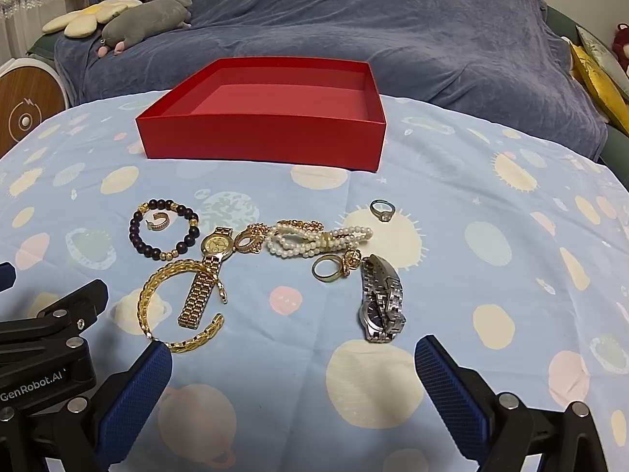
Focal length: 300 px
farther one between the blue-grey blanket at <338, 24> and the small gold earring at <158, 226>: blue-grey blanket
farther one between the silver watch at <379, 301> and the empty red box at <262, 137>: empty red box
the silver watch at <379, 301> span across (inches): 1
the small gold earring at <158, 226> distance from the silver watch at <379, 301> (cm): 17
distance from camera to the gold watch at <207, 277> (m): 0.18
